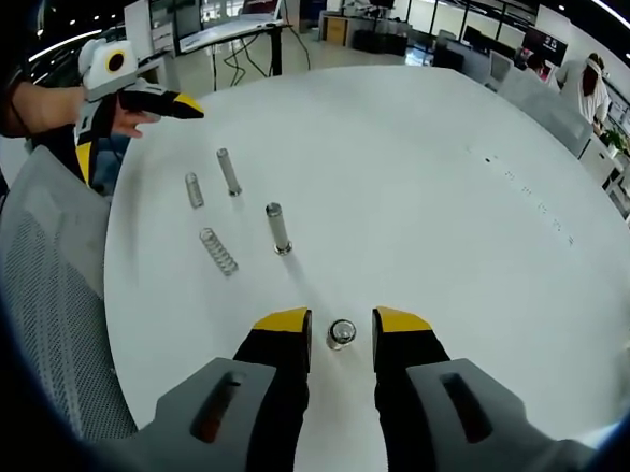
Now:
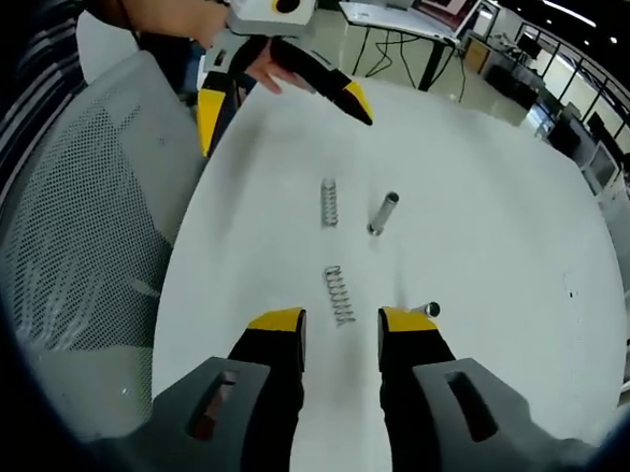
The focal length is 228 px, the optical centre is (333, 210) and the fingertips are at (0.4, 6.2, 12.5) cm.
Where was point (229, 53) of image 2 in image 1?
[90, 116]
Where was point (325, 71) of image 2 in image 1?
[159, 97]
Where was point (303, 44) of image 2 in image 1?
[140, 86]
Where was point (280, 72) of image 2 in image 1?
[135, 118]
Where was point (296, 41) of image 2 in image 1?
[134, 86]
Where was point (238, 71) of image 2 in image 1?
[106, 131]
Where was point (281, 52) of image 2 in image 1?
[124, 100]
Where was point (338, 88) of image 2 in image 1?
[171, 104]
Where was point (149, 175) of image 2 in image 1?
[76, 252]
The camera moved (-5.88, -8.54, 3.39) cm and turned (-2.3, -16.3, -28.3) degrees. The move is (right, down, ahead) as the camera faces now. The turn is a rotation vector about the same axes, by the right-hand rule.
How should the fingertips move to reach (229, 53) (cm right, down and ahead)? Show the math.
In image 1: (90, 116)
Lens distortion: too large to triangulate
Depth ≈ 13.3 cm
Right of the camera ≈ -8.1 cm
Down from the camera ≈ -12.3 cm
From the fingertips = (right, down, depth) - fingertips = (-8.1, -12.3, 13.3) - (0.4, 6.2, 12.5) = (-8.5, -18.5, 0.8) cm
Would closing now pinch that exact spot? no
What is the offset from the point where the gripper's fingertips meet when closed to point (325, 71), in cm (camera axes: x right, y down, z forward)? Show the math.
In image 1: (159, 97)
Lens distortion: too large to triangulate
Depth ≈ 19.0 cm
Right of the camera ≈ -0.8 cm
Down from the camera ≈ -13.4 cm
From the fingertips = (right, down, depth) - fingertips = (-0.8, -13.4, 19.0) - (0.4, 6.2, 12.5) = (-1.2, -19.6, 6.5) cm
Would closing now pinch that exact spot? no
